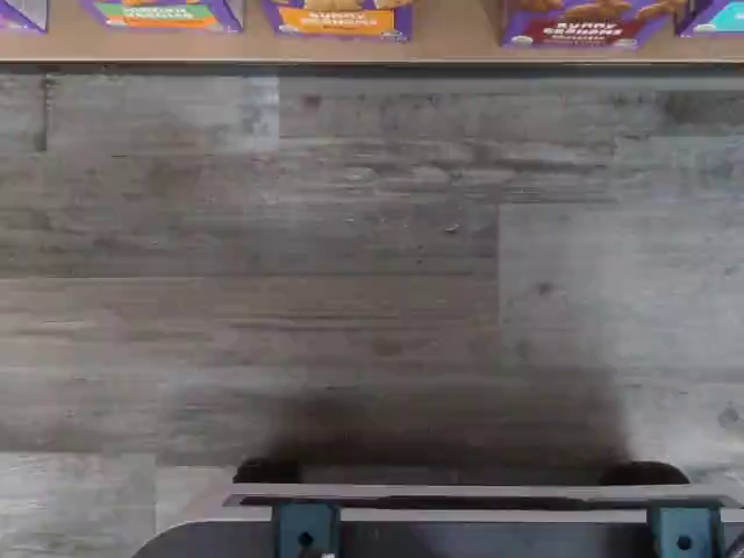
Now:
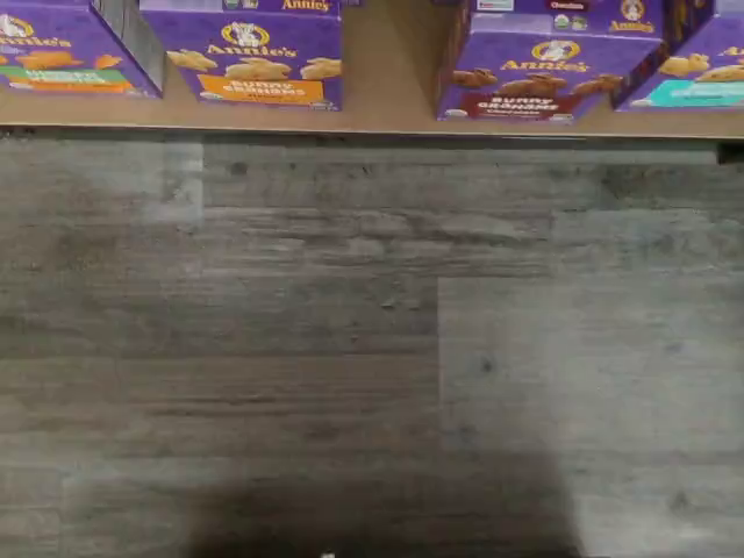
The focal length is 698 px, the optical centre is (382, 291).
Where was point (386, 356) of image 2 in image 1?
[449, 277]
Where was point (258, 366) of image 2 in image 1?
[331, 286]
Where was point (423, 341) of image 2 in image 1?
[484, 263]
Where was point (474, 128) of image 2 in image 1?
[539, 55]
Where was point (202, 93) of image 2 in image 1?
[281, 26]
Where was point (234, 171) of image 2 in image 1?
[308, 103]
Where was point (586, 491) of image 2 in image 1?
[639, 404]
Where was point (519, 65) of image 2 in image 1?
out of view
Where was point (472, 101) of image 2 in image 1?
[538, 27]
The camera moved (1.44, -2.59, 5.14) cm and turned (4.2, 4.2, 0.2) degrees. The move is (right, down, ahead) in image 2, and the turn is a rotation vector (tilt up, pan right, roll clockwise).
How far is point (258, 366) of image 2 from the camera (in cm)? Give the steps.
Match in image 1: (331, 286)
Lens distortion: small
Without the rotation = (331, 286) rotated by (-4.2, -4.2, -0.2) degrees = (279, 338)
Disparity in y = 338 − 366 = -28 px
Pixels from centre = 338 − 291 = 47 px
Depth = (focal length × move down − pixels from centre × move ahead) ÷ disparity = (698 × (-2.59) − 47 × 5.14) ÷ (-28) = (-1807.82 − 241.58) ÷ (-28) = -2049.4 ÷ (-28) = 73.2 cm
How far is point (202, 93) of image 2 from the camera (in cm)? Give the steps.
Match in image 1: (281, 26)
Lens distortion: small
Without the rotation = (281, 26) rotated by (-4.2, -4.2, -0.2) degrees = (230, 80)
Disparity in x = 230 − 202 = 28 px
Pixels from centre = 230 − 382 = -152 px
Depth = (focal length × move right − pixels from centre × move ahead) ÷ disparity = (698 × 1.44 − (-152) × 5.14) ÷ 28 = (1005.12 − (-781.28)) ÷ 28 = 1786.4 ÷ 28 = 63.8 cm
